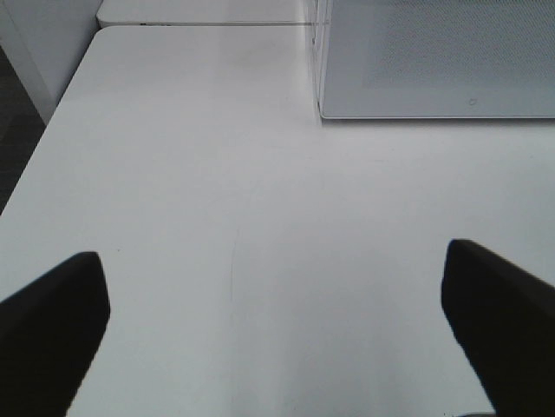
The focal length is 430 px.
Q: The microwave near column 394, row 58 - up or down from the gripper's centerline in the wrist image?
A: Up.
Q: Along the tool's pointing axis, how far past the tip is the microwave? (Unit: millimetres)
A: 375 mm.
Q: Does the microwave lie on the left-hand or right-hand side of the gripper?
A: Right.
